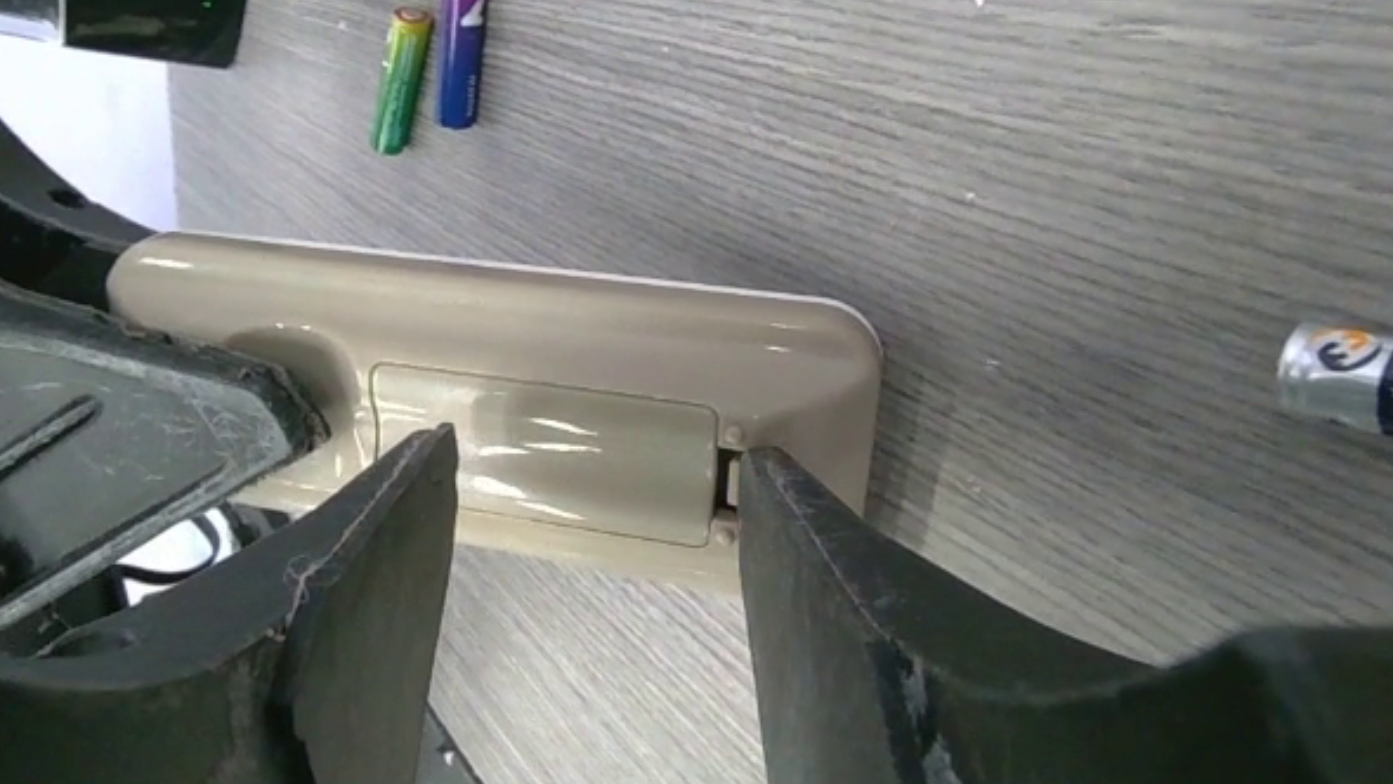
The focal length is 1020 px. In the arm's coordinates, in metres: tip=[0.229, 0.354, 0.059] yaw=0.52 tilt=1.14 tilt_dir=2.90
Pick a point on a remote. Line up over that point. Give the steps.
Remote: at (551, 345)
Spot straight below the gripper: (620, 458)
Gap right in the picture: about -0.010 m
Gap up in the picture: about 0.016 m
Picture right, in the arm's axes = (cos(yaw), sin(yaw)) = (cos(0.52), sin(0.52)) = (0.868, 0.497)
Picture up, in the arm's axes = (-sin(yaw), cos(yaw)) = (-0.497, 0.868)
Move = gap right * picture right + gap up * picture up = -0.010 * (0.868, 0.497) + 0.016 * (-0.497, 0.868) = (-0.017, 0.009) m
Target = tip + move = (0.229, 0.354) + (-0.017, 0.009) = (0.212, 0.363) m
Distance to move = sqrt((-0.017)^2 + 0.009^2) = 0.019 m
Lined up before moving (within 0.02 m)? 0.019 < 0.02, so yes
